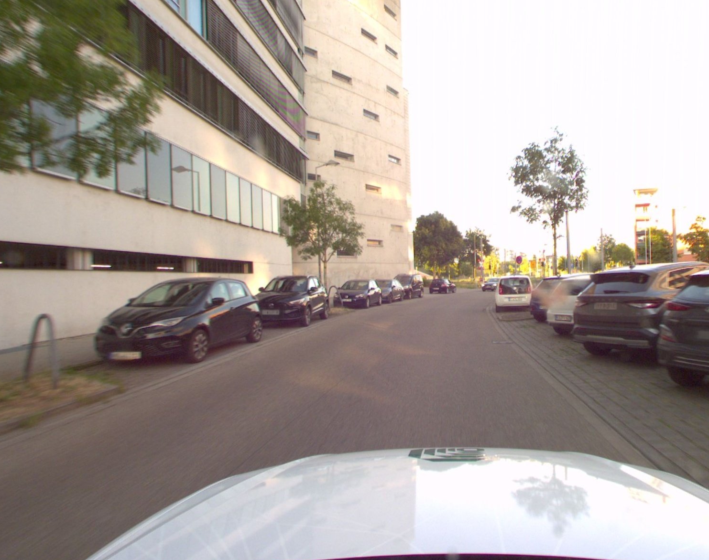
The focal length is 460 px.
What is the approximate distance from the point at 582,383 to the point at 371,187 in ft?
116

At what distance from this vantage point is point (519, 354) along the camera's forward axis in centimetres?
896

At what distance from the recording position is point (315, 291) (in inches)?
634

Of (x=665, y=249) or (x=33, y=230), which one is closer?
(x=33, y=230)

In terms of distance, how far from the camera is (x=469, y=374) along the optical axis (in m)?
7.20

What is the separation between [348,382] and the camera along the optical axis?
6993 millimetres

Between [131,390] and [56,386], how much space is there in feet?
2.74

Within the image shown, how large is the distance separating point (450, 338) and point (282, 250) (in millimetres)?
18644

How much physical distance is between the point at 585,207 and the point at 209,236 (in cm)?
1507

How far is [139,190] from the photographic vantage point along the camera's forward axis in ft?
52.6

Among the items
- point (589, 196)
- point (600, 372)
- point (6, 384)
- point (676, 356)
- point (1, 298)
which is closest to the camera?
point (676, 356)

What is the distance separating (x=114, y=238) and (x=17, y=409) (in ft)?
32.7

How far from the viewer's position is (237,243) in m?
23.0

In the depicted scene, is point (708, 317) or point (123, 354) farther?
point (123, 354)

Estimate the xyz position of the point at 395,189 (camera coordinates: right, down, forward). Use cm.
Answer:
(402, -823, 4244)

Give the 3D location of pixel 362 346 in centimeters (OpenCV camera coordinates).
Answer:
(26, 150, 1088)

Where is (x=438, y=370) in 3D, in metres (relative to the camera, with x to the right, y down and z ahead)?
(1.44, 1.49, 7.59)

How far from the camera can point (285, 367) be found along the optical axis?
849 cm

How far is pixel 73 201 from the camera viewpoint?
13592mm

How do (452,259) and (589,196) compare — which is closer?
(589,196)

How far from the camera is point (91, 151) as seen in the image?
729 centimetres

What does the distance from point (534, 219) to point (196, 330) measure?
12481 millimetres

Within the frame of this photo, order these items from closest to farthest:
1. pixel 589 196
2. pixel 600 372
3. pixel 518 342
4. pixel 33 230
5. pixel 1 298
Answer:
1. pixel 600 372
2. pixel 518 342
3. pixel 1 298
4. pixel 33 230
5. pixel 589 196
